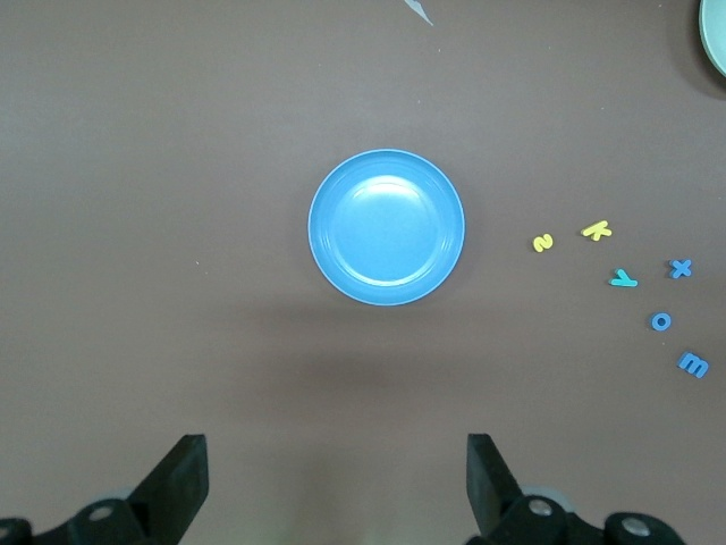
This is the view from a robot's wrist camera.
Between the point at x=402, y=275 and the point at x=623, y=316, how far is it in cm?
30.7 cm.
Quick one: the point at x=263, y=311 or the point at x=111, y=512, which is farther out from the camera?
The point at x=263, y=311.
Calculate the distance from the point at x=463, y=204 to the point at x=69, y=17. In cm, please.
54.8 cm.
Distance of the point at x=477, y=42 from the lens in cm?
54.1 cm.
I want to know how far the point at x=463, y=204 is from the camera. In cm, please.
57.3 cm.
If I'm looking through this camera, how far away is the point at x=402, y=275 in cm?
57.9 cm.
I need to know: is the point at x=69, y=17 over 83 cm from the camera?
No.
